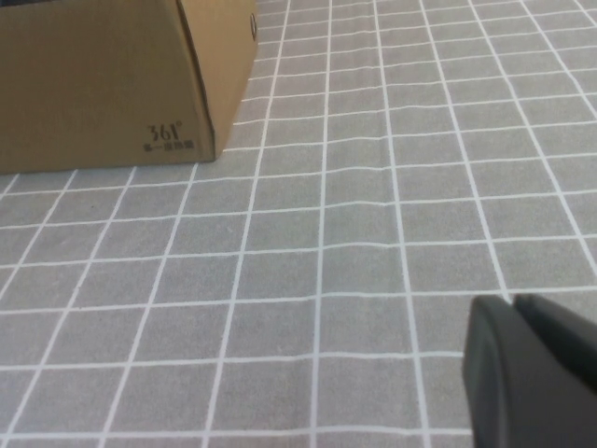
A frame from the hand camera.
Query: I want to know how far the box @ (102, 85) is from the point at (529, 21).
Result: around 39.5 centimeters
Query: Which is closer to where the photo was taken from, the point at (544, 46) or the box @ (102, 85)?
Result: the box @ (102, 85)
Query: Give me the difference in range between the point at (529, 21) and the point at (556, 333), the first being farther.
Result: around 43.6 centimeters
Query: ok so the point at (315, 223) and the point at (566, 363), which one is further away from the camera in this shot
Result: the point at (315, 223)
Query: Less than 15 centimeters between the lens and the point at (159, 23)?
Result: no
